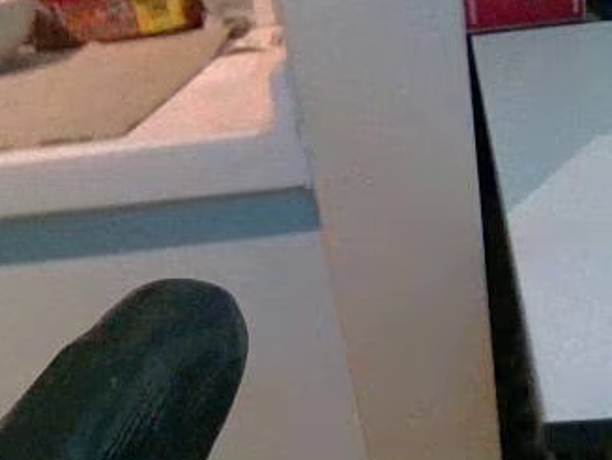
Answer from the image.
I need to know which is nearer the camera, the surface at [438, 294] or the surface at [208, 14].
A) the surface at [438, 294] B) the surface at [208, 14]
A
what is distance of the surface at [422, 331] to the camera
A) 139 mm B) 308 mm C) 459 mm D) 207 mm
C
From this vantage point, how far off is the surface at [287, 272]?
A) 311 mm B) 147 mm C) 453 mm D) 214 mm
C
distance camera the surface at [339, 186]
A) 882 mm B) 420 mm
B
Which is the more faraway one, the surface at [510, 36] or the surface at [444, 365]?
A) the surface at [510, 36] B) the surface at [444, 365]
A
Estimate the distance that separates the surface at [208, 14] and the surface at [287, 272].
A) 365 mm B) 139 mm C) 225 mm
A
